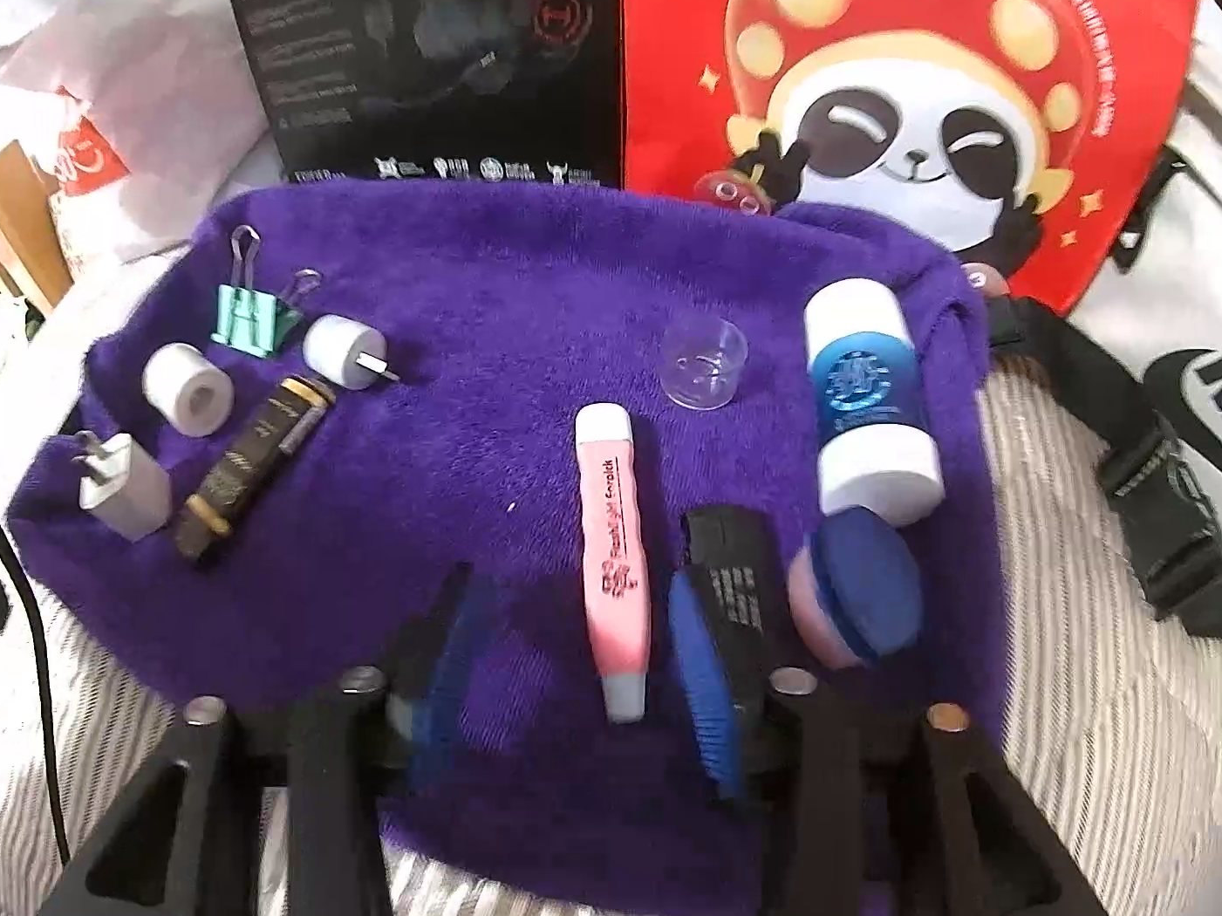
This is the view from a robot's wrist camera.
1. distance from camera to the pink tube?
Around 13.4 cm
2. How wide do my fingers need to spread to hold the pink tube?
Around 1.6 cm
